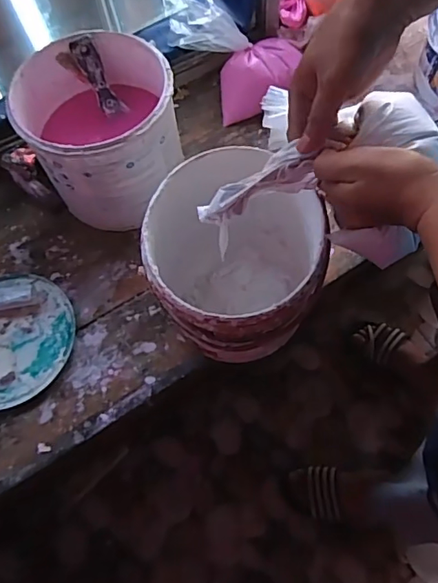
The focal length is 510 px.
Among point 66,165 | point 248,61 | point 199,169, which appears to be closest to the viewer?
point 199,169

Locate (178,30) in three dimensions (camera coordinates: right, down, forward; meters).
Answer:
(-0.058, -0.383, 0.702)

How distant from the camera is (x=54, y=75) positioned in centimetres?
61.7

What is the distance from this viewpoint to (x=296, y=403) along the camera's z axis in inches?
51.43

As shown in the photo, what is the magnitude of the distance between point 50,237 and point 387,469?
0.970 meters

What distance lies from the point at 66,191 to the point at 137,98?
0.161 meters

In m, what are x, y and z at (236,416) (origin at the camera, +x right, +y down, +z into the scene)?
(0.047, 0.291, 1.319)

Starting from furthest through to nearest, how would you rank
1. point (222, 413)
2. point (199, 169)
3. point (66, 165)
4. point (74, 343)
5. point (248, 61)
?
1. point (222, 413)
2. point (248, 61)
3. point (74, 343)
4. point (66, 165)
5. point (199, 169)

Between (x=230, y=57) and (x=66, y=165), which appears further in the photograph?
(x=230, y=57)

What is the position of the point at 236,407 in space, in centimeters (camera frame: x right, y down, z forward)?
(4.9, 27.0, 132.1)

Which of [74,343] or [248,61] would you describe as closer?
[74,343]

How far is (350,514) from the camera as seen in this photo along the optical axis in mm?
1207

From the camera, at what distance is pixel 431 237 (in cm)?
34.5

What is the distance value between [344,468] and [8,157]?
3.312ft

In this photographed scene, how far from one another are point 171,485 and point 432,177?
1101mm

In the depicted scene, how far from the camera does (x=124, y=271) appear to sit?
26.67 inches

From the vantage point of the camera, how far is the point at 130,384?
63.1 centimetres

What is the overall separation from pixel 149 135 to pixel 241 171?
0.110m

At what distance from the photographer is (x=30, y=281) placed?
0.669m

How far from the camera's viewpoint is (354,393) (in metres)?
1.298

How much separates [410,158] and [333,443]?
1.051 m

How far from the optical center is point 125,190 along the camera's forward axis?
615mm
